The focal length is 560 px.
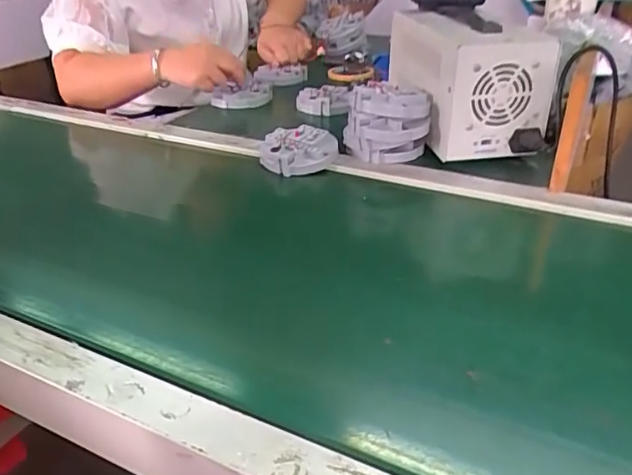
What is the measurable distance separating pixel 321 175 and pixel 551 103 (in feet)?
0.99

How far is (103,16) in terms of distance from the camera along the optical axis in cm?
111.7

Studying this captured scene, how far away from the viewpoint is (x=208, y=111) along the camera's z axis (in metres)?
1.05

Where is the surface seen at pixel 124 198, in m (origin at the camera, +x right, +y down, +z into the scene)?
(-0.369, -0.075, 1.072)

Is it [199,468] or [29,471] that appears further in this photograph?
[29,471]

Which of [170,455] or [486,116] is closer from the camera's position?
[170,455]

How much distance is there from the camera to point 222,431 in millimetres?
363

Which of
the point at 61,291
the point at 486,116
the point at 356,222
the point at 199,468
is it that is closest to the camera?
the point at 199,468

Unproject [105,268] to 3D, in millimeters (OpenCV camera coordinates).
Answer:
(-433, 64, 1141)

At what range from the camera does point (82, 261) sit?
1157 millimetres

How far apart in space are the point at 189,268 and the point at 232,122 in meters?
0.30

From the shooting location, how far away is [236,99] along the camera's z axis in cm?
104.1

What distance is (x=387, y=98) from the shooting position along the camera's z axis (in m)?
0.73

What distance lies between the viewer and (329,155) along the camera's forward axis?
0.74 metres

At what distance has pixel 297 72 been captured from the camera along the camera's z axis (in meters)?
1.17

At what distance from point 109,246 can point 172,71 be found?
367 mm

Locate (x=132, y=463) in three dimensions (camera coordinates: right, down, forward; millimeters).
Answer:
(-133, 163, 401)

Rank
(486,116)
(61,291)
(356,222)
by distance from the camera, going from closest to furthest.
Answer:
(486,116) < (356,222) < (61,291)

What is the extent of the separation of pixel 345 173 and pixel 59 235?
0.69 meters

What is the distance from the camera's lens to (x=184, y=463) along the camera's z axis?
364 mm

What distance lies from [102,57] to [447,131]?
2.362 ft

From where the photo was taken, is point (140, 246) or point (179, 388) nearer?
point (179, 388)

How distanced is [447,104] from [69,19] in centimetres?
84.6
